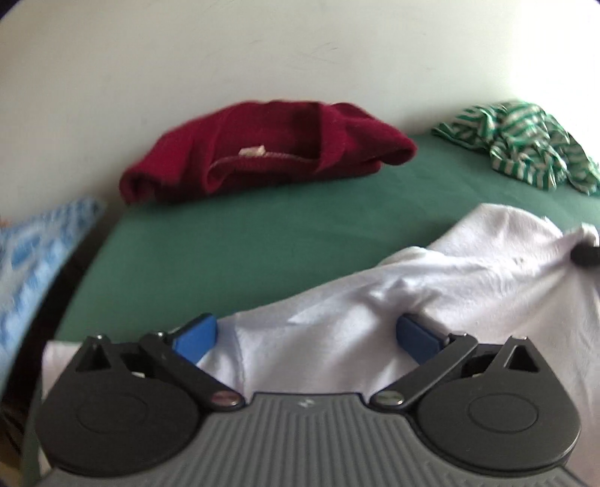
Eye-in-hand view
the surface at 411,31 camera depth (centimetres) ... 31.3
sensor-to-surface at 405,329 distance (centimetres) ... 12.3
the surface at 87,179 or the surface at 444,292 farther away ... surface at 87,179
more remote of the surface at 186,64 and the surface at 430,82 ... surface at 430,82
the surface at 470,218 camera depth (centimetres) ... 20.7
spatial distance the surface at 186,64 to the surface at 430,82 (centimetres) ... 38.3
